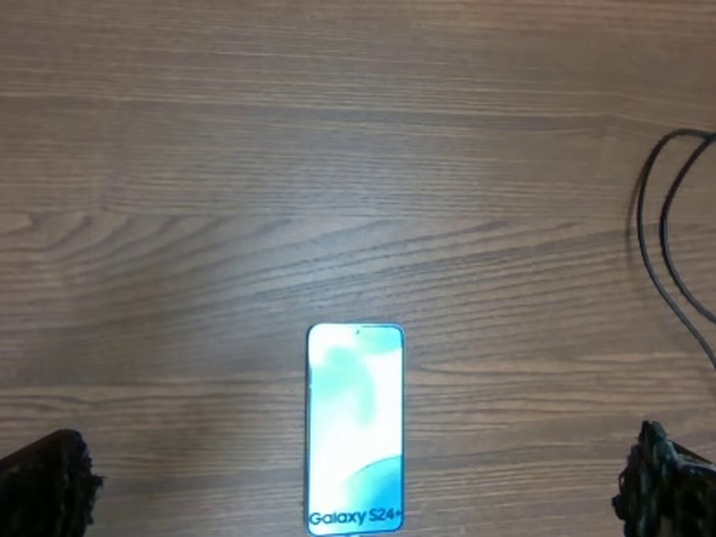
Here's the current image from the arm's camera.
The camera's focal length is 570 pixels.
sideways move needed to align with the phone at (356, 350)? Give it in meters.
left 0.009 meters
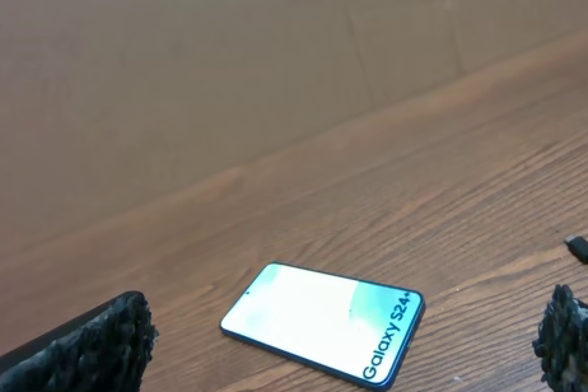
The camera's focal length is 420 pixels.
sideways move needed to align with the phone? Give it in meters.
left 0.012 meters
